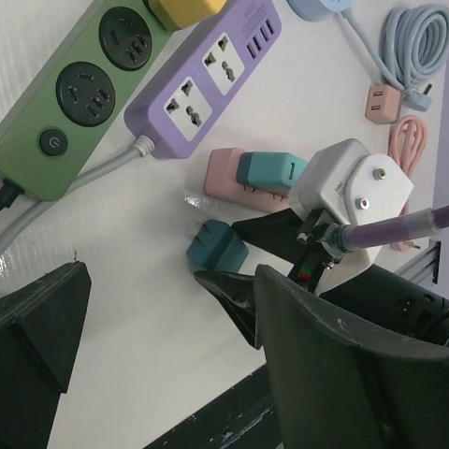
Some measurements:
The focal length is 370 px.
Horizontal move in the image needed to bring the long green power strip at pixel (42, 144) to the purple power strip at pixel (250, 22): right.
The boxy teal plastic plug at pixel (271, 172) is the target; the vertical direction the purple power strip at pixel (250, 22) needs to travel in the image is down.
Shifting the boxy teal plastic plug at pixel (271, 172) onto where the long green power strip at pixel (42, 144) is means going, along the camera's axes, 5.7 inches to the left, 0.2 inches up and 2.9 inches back.
